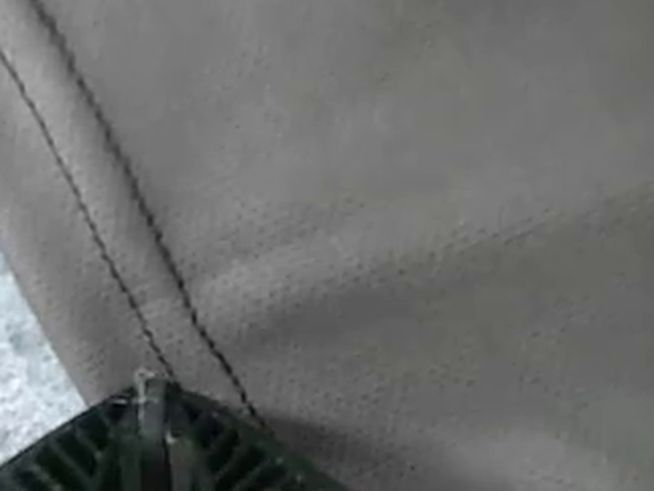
Seen from the camera, the spot at (147,313) lies at a depth of 11.6cm.
Along the camera's viewing axis, the spot at (1,421) is 12.1cm out.
The distance of the spot at (415,463) from the spot at (466,33) is about 5.4cm.
The camera is separated from the spot at (287,396) by 11.9cm.
The distance from the spot at (116,59) to the spot at (147,313) is 3.2cm.
The distance of the spot at (287,396) from the spot at (455,207) is about 3.2cm.
